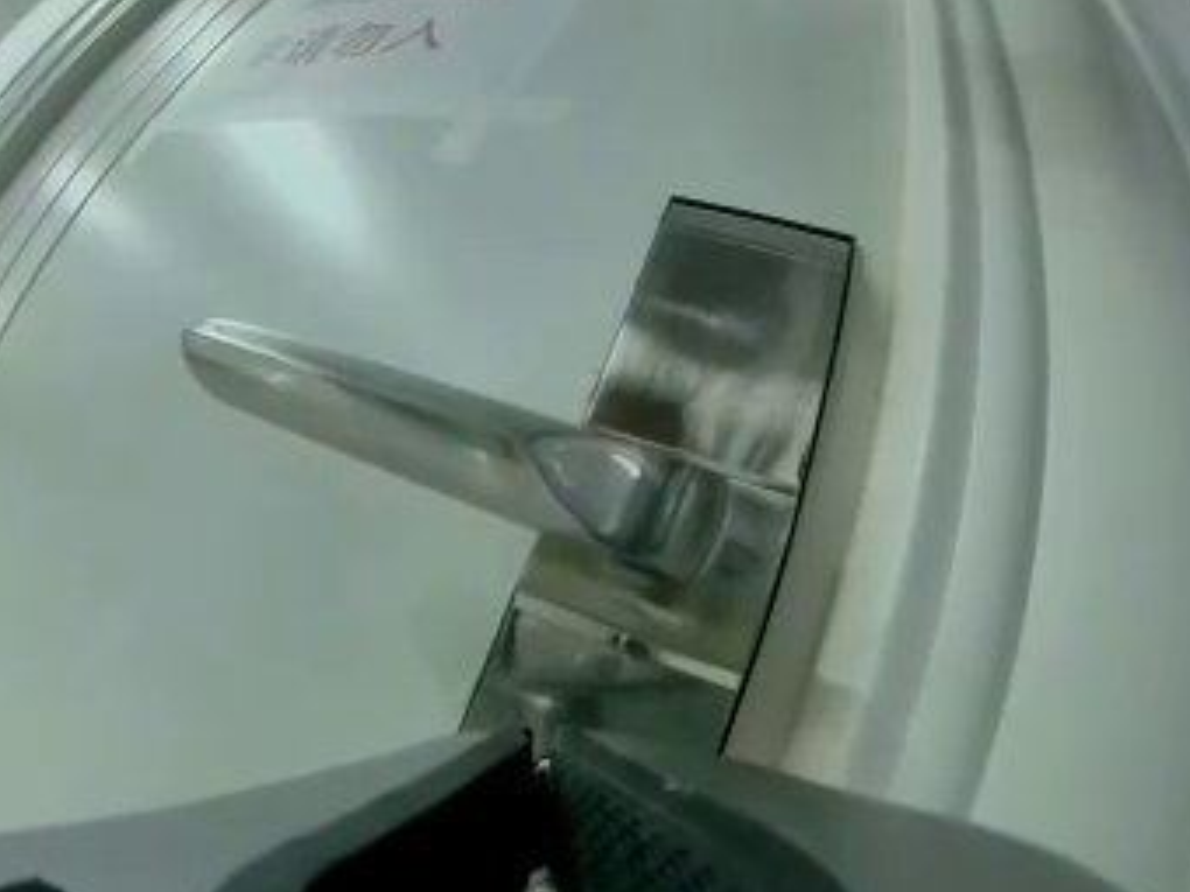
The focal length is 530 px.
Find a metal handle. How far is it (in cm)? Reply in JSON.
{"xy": [656, 508], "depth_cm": 9.2}
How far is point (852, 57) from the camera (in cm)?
19.5
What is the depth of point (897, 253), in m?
0.158
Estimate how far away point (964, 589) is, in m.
0.100
